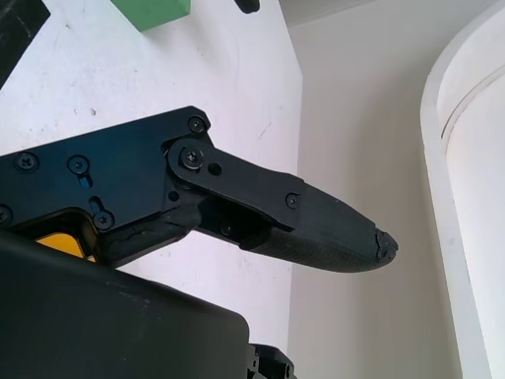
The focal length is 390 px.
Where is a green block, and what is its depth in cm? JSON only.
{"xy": [150, 4], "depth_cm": 29.7}
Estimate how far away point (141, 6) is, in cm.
29.9
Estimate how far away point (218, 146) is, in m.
0.46
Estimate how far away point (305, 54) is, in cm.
160.9
